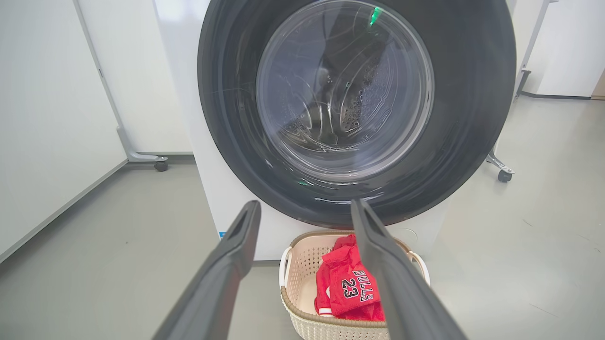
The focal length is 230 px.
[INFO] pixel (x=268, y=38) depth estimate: 38.0 centimeters
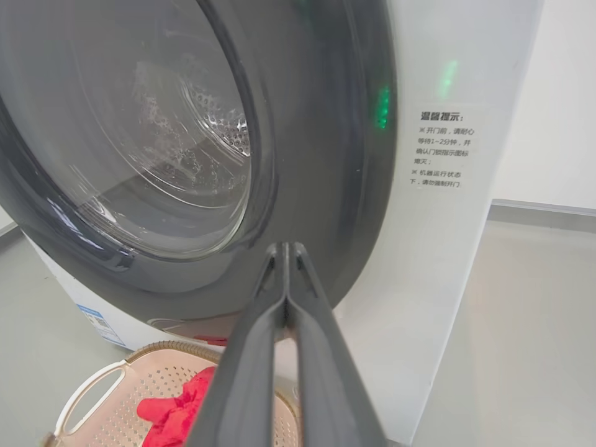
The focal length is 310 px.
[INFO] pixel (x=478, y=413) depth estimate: 41.7 centimeters
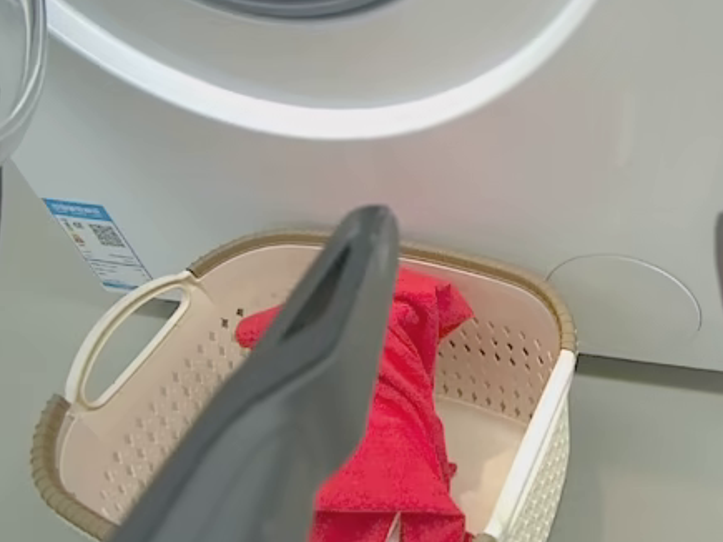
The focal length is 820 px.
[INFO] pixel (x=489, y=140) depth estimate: 46.0 centimeters
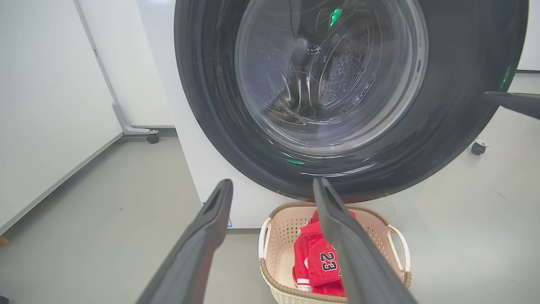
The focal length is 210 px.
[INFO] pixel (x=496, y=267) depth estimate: 55.5 centimeters
